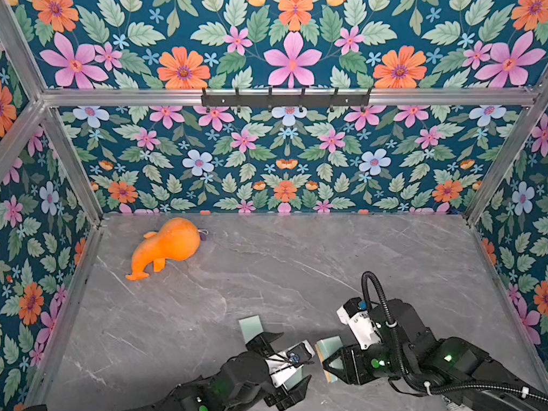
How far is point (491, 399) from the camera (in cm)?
50.8
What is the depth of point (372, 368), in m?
0.674
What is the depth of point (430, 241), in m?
1.159
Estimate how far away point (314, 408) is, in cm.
87.1
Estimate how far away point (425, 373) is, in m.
0.565
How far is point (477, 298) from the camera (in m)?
1.041
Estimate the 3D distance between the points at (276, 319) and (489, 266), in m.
0.672
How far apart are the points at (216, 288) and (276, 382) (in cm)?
41.8
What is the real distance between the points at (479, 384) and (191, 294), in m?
0.715
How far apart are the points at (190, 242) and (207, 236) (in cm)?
6.7
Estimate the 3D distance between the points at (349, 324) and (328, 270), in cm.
38.4
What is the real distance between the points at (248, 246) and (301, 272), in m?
0.175
